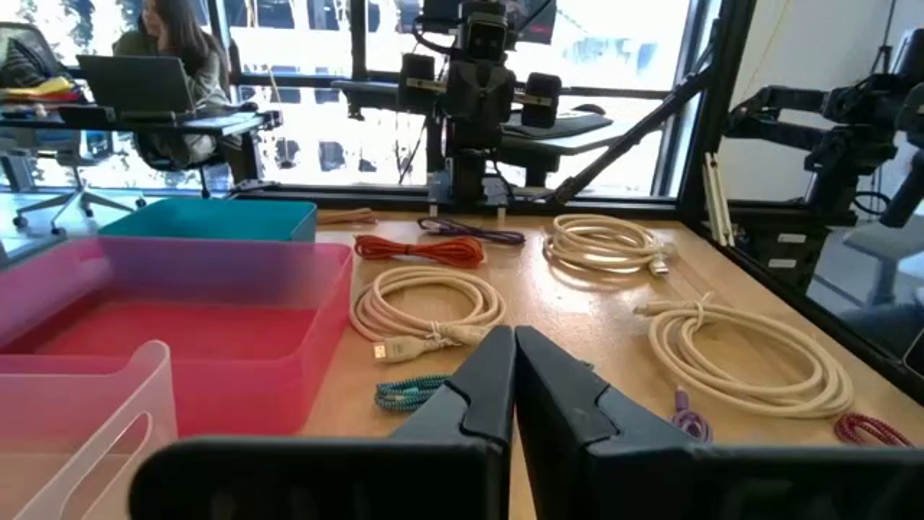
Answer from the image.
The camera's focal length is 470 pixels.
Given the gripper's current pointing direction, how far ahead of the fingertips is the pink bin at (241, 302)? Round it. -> 32 centimeters
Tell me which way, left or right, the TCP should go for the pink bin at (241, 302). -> left
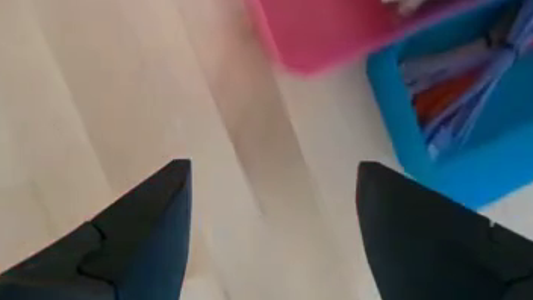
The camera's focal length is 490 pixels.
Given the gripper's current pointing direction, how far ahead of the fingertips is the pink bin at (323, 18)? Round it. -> 27 centimeters
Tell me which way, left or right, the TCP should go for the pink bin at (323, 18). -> right
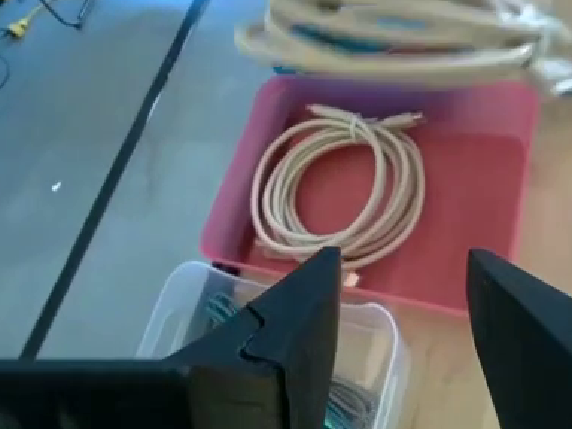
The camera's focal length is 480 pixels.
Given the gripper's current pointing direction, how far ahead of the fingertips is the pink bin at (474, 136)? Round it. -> 34 centimeters
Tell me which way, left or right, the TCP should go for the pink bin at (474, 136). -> right
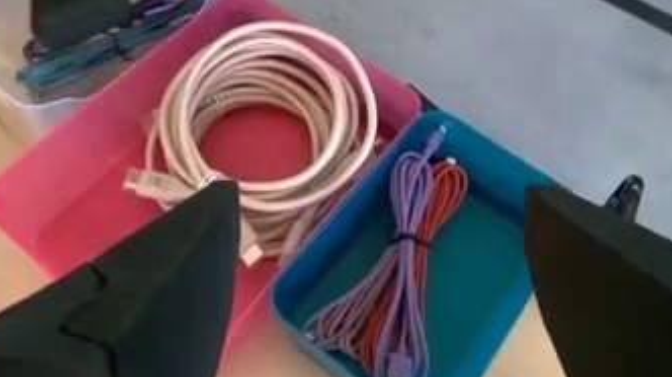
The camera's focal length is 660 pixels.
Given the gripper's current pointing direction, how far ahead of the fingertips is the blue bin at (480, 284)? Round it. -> 29 centimeters
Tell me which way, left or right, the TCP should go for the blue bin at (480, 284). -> right
